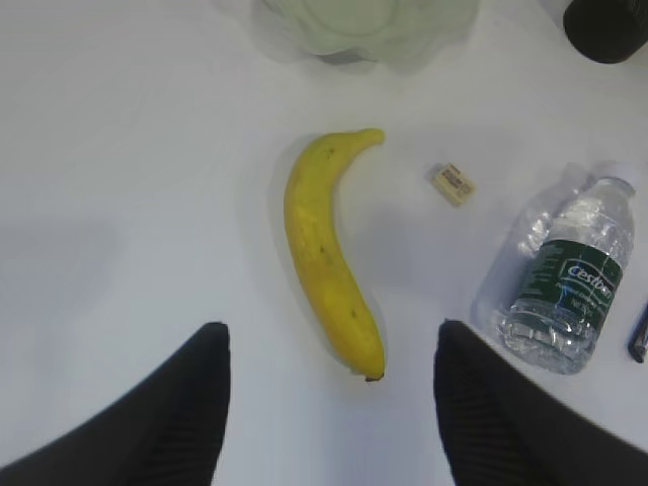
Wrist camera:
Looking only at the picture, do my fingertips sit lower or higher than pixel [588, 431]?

The fingertips are higher in the picture.

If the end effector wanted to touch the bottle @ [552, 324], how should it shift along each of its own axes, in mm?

Move the gripper 149 mm right, 109 mm down and 190 mm forward.

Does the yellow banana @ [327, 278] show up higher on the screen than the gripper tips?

Yes.

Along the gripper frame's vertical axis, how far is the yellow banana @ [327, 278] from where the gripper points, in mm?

It's 83 mm down.

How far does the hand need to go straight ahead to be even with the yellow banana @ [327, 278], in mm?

That'd be 203 mm.

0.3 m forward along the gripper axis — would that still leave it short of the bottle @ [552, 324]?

No

